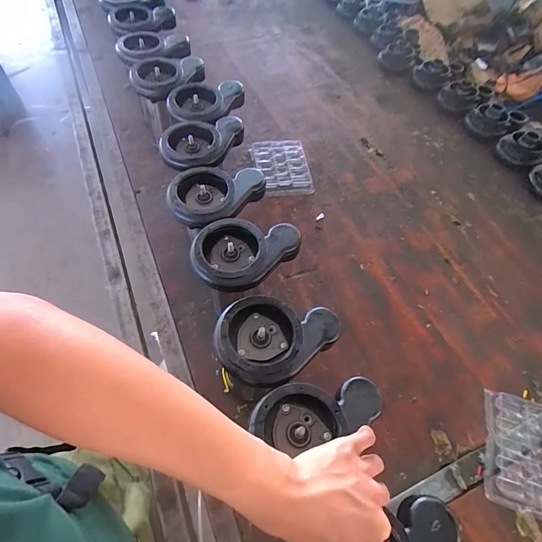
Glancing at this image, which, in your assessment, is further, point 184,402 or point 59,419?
point 184,402

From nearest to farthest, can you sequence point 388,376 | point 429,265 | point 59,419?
1. point 59,419
2. point 388,376
3. point 429,265

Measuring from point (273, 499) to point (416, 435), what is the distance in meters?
0.408

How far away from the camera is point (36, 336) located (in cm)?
21.8

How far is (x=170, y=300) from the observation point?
69.6 cm

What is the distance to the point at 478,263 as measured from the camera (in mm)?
791

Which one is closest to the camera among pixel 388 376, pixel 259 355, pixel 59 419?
pixel 59 419

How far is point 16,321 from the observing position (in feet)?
0.709

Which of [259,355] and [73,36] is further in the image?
[73,36]

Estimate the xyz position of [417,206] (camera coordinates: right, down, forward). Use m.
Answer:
(0.363, -0.159, 0.873)

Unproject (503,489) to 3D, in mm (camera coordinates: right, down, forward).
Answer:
(358, 337, 540)

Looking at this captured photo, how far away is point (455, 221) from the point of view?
85.7 cm

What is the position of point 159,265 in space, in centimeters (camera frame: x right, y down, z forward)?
(-23.1, -1.2, 73.0)

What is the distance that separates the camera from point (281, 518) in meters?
0.274

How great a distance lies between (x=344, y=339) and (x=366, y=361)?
5.6 centimetres

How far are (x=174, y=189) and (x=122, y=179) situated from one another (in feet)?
1.044

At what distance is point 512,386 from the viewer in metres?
0.640

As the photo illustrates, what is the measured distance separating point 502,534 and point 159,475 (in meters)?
0.516

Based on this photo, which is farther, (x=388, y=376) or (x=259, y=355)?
(x=388, y=376)

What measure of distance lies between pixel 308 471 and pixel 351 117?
3.318ft

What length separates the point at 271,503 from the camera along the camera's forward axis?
271 mm

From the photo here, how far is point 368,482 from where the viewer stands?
32.2 centimetres

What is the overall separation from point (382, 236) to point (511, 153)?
52.7 centimetres
